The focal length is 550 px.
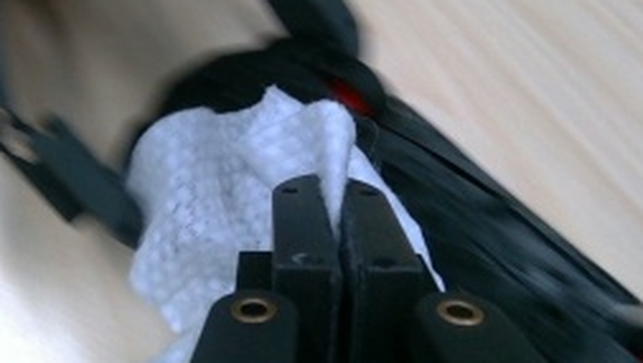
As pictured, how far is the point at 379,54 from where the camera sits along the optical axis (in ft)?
0.661

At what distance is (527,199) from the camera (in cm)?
17.8

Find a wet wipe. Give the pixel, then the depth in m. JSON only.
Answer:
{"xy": [240, 191], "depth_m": 0.108}

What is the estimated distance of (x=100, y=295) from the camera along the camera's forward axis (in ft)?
0.451

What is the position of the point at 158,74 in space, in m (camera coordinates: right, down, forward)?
(-0.054, -0.036, 0.179)

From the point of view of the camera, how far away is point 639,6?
24.2 centimetres

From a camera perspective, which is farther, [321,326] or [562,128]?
[562,128]

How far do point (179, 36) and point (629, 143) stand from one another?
0.522 ft

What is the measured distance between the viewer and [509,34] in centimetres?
21.9

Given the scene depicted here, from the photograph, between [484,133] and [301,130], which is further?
[484,133]

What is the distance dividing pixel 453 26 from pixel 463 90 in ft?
0.105

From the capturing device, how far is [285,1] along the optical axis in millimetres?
148

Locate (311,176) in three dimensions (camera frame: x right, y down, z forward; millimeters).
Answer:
(-2, -1, 102)

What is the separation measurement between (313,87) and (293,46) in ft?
0.048

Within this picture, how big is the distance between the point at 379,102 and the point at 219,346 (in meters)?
0.091

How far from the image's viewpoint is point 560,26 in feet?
0.744

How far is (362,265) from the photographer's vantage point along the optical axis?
0.249ft

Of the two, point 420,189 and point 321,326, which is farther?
point 420,189
